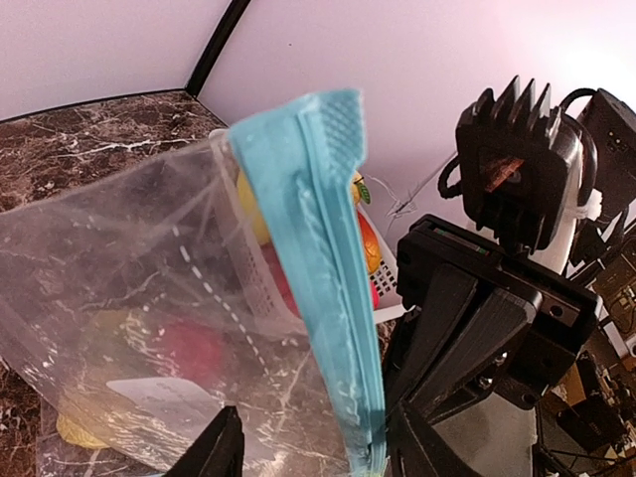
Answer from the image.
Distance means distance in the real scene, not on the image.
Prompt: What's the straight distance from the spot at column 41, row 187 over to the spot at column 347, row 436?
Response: 47.6 cm

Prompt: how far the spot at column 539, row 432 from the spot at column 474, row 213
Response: 90.8 cm

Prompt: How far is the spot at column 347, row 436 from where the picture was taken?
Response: 9.4 cm

